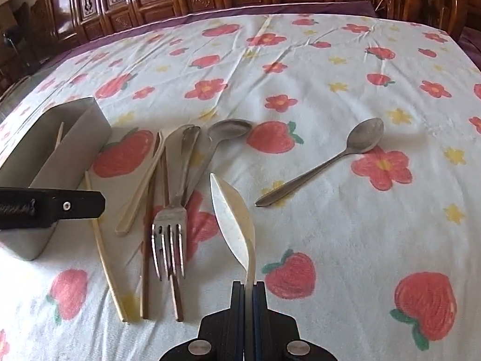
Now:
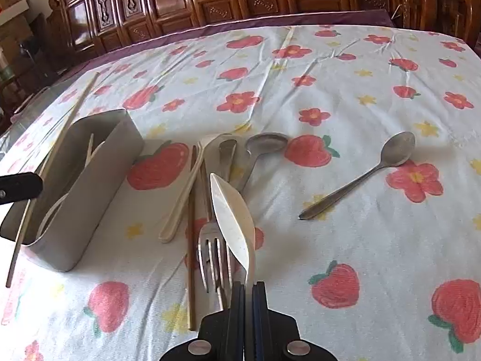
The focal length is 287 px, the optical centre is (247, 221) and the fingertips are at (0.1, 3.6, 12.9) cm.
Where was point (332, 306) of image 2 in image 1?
[286, 297]
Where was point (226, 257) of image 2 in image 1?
[180, 245]
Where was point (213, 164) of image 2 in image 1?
[175, 151]
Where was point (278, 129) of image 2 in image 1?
[243, 115]
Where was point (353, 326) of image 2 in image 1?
[307, 318]
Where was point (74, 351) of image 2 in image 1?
[36, 339]
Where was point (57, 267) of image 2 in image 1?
[23, 256]
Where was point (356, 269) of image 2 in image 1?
[313, 258]
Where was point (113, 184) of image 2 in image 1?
[79, 172]
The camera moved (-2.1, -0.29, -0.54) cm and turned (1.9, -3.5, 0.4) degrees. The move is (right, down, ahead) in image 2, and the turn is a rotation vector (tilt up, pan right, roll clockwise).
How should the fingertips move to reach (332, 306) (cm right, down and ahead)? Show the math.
Same point in image 1: (286, 297)
Lens distortion: too large to triangulate
Estimated depth ≈ 18.2 cm
Right of the camera ≈ 5.7 cm
Down from the camera ≈ 5.8 cm
From the fingertips = (right, down, depth) - fingertips = (5.7, 5.8, 18.2) - (0.1, 3.6, 12.9) = (5.6, 2.2, 5.3) cm
Between the fingers? no
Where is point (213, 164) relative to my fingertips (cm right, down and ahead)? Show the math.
Same point in image 1: (175, 151)
Lens distortion: too large to triangulate
Estimated depth ≈ 28.2 cm
Right of the camera = (x - centre x) · depth / focal length = (213 - 247) · 28.2 / 287 = -3.3 cm
Down from the camera = (y - centre y) · depth / focal length = (164 - 221) · 28.2 / 287 = -5.6 cm
From the fingertips = (right, down, depth) - fingertips = (-3.3, -5.6, 28.2) - (0.1, 3.6, 12.9) = (-3.4, -9.2, 15.3) cm
Between the fingers? no
